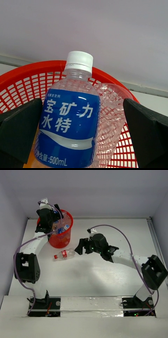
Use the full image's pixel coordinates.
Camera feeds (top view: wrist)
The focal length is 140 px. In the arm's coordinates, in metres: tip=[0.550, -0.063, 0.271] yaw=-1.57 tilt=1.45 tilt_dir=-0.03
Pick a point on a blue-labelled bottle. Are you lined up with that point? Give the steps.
Blue-labelled bottle: at (69, 129)
Going straight down, the gripper lands at: (82, 100)
Offset right in the image ≈ -0.014 m
Offset up in the image ≈ -0.035 m
Image right, in the arm's axes = (cos(yaw), sin(yaw)) = (cos(-1.57), sin(-1.57)) = (0.001, -1.000)
Image up, in the arm's axes = (-sin(yaw), cos(yaw)) = (1.000, 0.001)
Move = offset right · image right + offset up · image up = -0.014 · (0.001, -1.000) + (-0.035) · (1.000, 0.001) = (-0.035, 0.014) m
Goal = tip + move = (0.550, -0.063) + (-0.035, 0.014) = (0.515, -0.049) m
Distance to move = √((-0.035)² + 0.014²) = 0.038 m
Lined up (within 0.02 m)? 0.038 ≥ 0.02, so no
